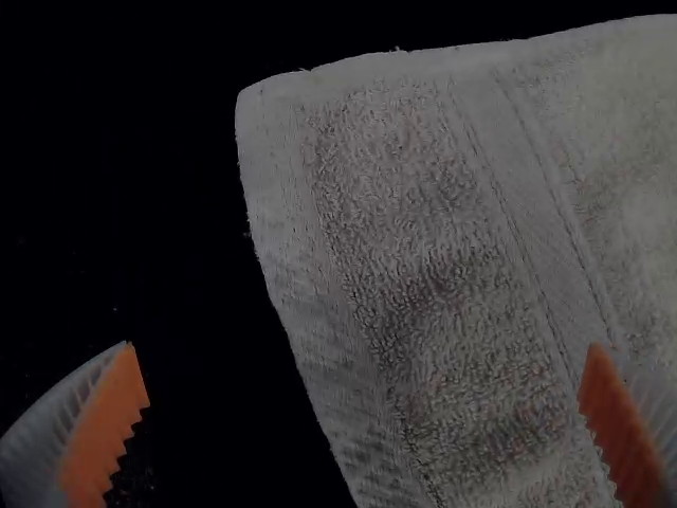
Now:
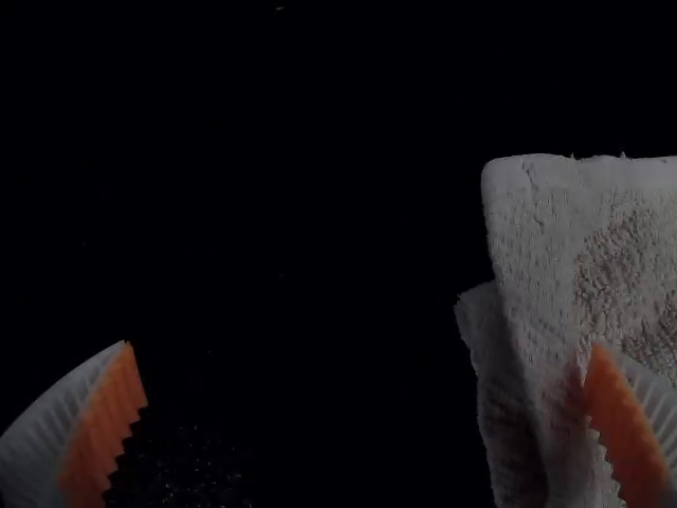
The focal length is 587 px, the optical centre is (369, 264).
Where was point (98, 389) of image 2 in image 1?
on the gripper
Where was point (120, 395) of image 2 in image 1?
on the gripper
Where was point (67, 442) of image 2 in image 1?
on the gripper
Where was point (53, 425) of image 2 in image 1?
on the gripper
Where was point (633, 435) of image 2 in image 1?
on the gripper
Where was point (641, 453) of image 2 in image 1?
on the gripper
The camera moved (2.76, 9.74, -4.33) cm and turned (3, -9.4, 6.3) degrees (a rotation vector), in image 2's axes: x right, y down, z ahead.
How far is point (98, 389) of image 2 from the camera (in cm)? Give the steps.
Match in image 1: it moves with the camera, so can't triangulate
Depth ≈ 10.8 cm
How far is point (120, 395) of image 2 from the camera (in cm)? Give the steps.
Match in image 1: it moves with the camera, so can't triangulate
Depth ≈ 11.7 cm
